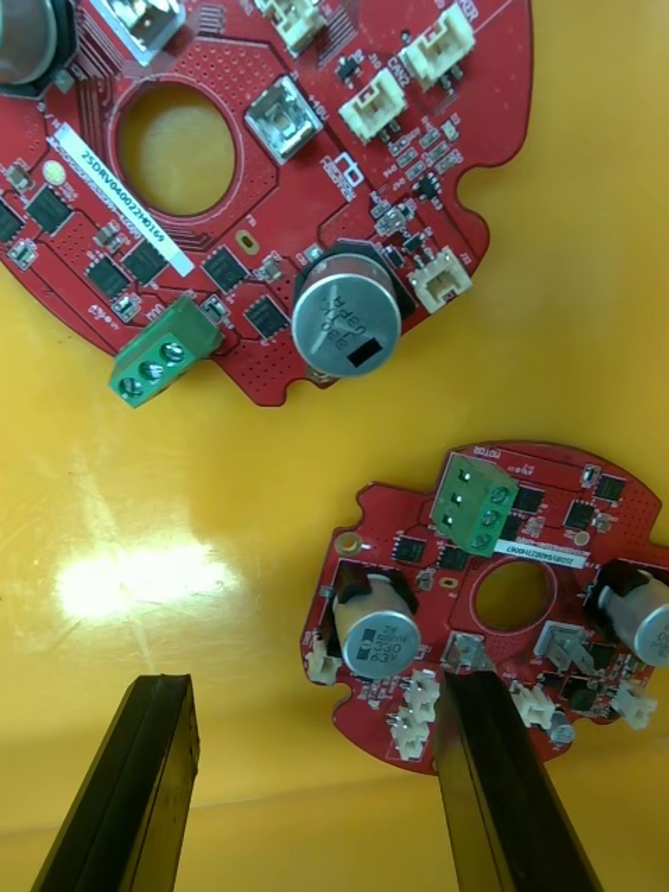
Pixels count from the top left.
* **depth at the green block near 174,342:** 85 millimetres.
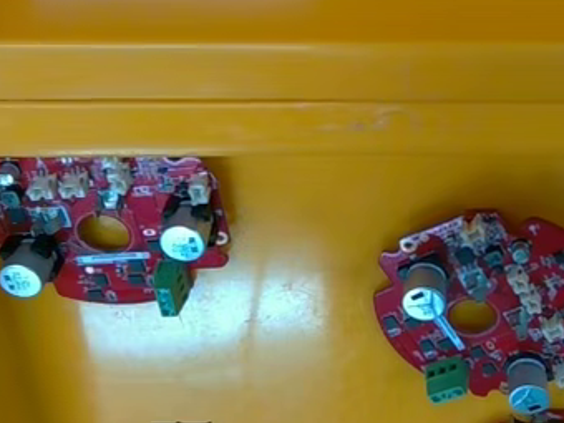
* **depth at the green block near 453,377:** 263 millimetres.
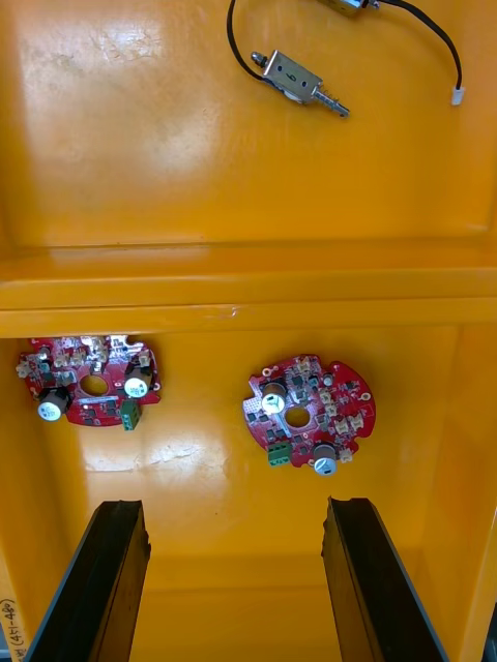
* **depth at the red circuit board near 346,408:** 281 millimetres.
